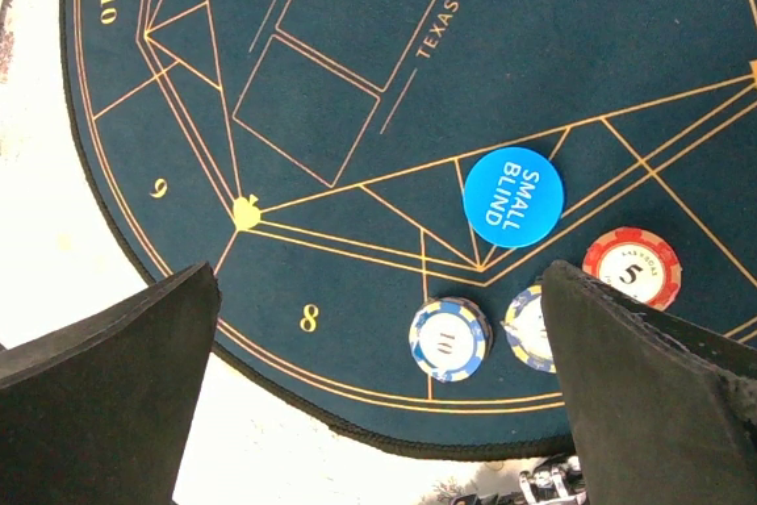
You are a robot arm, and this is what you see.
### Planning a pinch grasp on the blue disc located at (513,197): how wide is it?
~5.0 cm

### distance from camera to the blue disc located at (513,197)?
~28.3 cm

